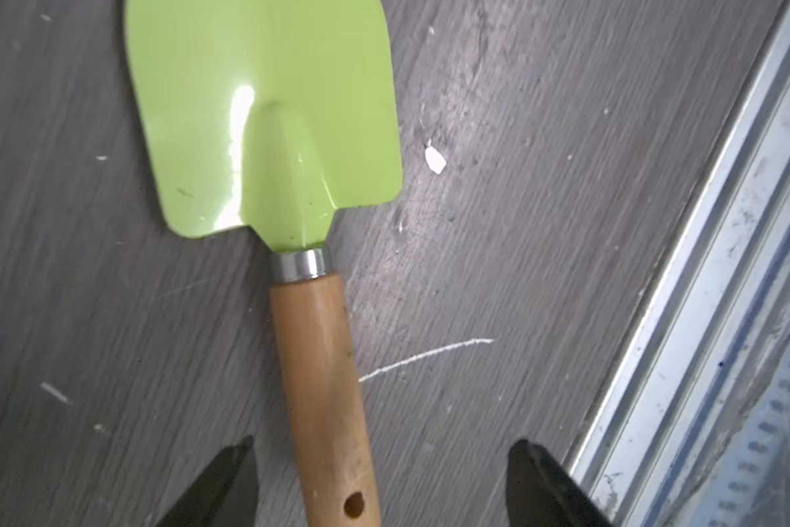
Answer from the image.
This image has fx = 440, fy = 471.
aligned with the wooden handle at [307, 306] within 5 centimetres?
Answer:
Yes.
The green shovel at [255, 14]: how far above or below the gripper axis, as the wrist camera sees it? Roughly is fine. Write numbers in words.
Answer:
Up eight centimetres.
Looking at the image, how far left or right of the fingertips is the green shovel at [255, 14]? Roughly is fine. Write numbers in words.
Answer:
Left three centimetres.
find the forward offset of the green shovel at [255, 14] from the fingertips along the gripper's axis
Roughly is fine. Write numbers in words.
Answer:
Seven centimetres.
